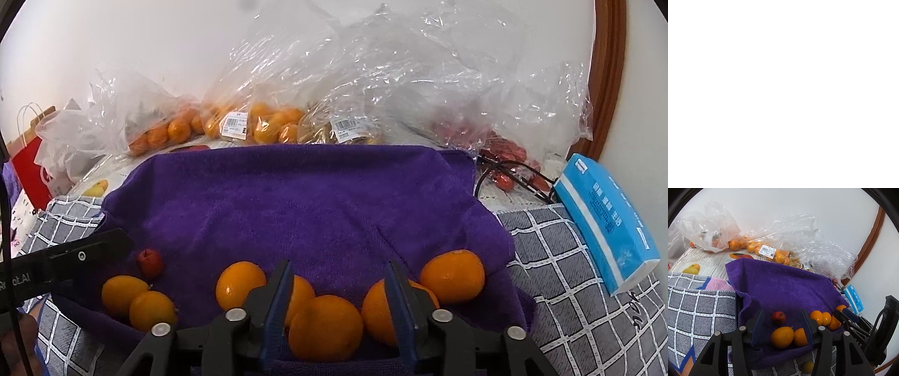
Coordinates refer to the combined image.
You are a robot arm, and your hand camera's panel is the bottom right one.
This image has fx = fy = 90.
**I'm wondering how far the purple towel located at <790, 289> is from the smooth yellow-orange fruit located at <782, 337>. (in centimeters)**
That's roughly 14.2 centimeters.

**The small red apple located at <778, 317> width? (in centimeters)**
My estimate is 2.4 centimeters.

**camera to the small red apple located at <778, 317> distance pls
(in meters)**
The camera is 0.141 meters from the small red apple located at <778, 317>.

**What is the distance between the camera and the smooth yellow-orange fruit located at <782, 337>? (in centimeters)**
Roughly 11.0 centimeters from the viewpoint.

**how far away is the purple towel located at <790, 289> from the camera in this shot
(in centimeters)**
It's 23.3 centimeters away.

